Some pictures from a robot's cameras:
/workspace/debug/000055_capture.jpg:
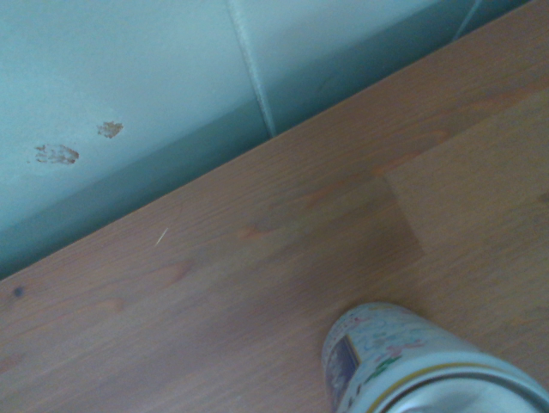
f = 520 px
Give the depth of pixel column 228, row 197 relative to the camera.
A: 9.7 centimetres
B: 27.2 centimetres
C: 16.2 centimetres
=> B
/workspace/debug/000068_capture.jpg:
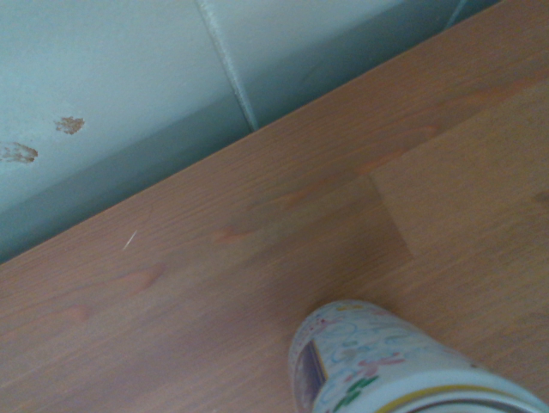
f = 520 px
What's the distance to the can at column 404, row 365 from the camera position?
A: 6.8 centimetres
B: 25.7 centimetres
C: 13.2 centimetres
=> C
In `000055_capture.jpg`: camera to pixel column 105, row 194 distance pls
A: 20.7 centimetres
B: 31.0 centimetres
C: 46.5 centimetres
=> B
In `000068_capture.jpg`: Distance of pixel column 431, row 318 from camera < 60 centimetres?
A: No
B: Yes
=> B
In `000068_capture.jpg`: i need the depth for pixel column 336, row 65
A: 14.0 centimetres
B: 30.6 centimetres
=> B
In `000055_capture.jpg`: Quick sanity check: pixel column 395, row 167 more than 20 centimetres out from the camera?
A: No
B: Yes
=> B
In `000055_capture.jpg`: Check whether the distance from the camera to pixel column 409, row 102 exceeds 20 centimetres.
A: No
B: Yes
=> B
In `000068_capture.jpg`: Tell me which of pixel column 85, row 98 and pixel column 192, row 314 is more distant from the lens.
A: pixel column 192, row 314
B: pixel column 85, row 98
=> A
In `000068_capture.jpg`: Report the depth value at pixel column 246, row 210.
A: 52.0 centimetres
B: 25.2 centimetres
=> B
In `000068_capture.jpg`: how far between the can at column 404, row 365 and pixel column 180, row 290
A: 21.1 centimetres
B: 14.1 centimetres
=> B
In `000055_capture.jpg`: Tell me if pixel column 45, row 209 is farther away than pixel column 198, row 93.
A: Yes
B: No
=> A
